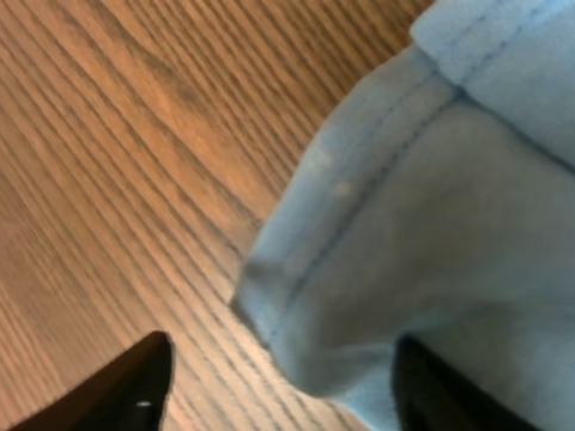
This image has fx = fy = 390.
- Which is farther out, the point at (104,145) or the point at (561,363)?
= point at (104,145)
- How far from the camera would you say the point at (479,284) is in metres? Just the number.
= 0.083
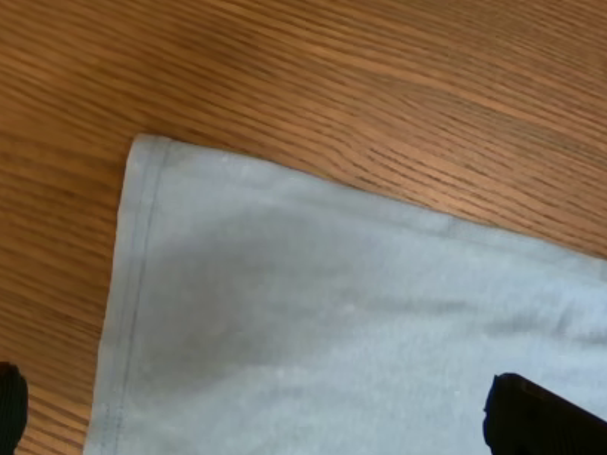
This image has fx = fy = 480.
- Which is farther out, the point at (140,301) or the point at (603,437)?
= point at (140,301)
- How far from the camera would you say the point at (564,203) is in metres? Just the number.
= 0.241
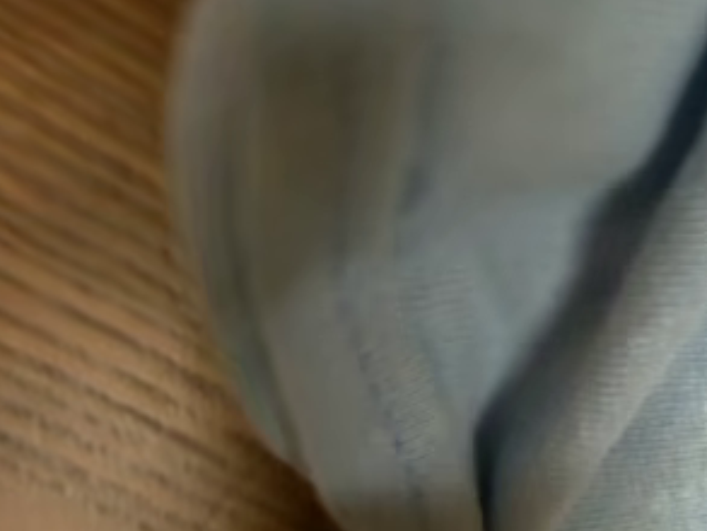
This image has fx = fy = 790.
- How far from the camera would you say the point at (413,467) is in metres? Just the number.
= 0.087
